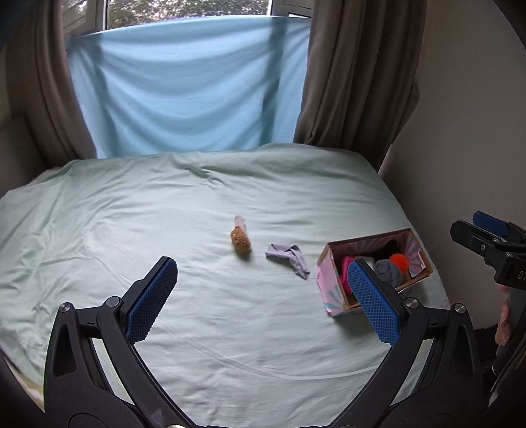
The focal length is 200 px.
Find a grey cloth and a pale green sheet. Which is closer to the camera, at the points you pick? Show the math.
Grey cloth: pixel (289, 252), depth ≈ 54.7 cm
Pale green sheet: pixel (243, 343), depth ≈ 37.5 cm
Compare the depths: 37.5 < 54.7
Closer: pale green sheet
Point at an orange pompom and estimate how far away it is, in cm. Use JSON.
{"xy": [398, 259], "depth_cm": 47.9}
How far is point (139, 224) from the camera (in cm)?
55.8
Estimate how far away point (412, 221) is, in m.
0.804
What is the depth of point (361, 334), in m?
0.390
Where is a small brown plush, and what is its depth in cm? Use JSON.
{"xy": [238, 235], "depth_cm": 52.7}
